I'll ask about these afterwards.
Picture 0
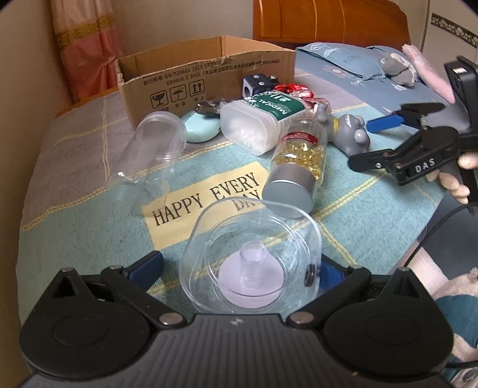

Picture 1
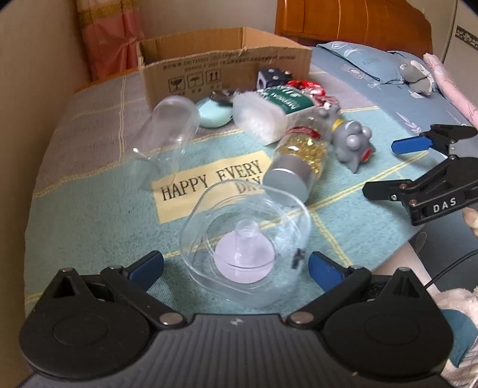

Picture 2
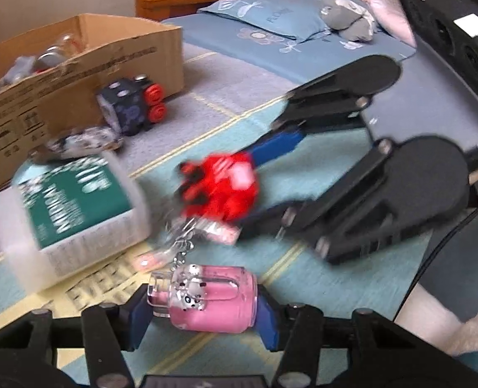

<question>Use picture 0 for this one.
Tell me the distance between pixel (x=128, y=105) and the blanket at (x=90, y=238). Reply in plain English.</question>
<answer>The distance separating pixel (x=128, y=105) and the blanket at (x=90, y=238) is roughly 14.8 centimetres.</answer>
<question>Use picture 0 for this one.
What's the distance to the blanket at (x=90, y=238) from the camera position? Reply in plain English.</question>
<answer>The blanket at (x=90, y=238) is at a depth of 16.1 centimetres.</answer>
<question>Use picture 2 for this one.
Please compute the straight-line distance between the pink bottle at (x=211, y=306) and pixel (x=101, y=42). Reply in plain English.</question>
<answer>A straight line from the pink bottle at (x=211, y=306) to pixel (x=101, y=42) would be 40.6 centimetres long.</answer>
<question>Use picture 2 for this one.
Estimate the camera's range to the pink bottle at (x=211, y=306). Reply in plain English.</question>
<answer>The depth of the pink bottle at (x=211, y=306) is 13.0 centimetres.</answer>
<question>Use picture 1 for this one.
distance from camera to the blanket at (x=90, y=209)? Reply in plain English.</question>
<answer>The depth of the blanket at (x=90, y=209) is 18.0 centimetres.</answer>
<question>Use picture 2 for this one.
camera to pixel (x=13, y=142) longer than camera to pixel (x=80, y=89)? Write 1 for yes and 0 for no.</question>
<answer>0</answer>
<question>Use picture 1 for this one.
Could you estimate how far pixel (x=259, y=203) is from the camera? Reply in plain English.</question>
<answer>The z-distance from the camera to pixel (x=259, y=203) is 18.3 centimetres.</answer>
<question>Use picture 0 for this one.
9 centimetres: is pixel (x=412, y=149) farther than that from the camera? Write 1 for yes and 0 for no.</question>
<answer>1</answer>
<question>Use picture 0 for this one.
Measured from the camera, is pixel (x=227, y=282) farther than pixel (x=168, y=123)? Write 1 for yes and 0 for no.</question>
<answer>0</answer>
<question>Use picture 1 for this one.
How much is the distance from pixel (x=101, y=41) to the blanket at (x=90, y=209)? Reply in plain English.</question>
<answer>In the real scene, pixel (x=101, y=41) and the blanket at (x=90, y=209) are separated by 73.9 centimetres, point to point.</answer>
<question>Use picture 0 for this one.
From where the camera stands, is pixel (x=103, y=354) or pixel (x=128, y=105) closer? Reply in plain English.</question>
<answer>Of pixel (x=103, y=354) and pixel (x=128, y=105), the camera is closer to pixel (x=103, y=354).</answer>
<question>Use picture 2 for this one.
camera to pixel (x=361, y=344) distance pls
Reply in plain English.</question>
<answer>In camera coordinates, pixel (x=361, y=344) has a depth of 7.6 centimetres.</answer>
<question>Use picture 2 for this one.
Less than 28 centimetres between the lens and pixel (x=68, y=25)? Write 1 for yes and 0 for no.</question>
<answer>0</answer>
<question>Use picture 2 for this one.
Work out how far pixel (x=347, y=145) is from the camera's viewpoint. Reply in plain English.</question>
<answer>Looking through the camera, pixel (x=347, y=145) is about 28.1 centimetres away.</answer>
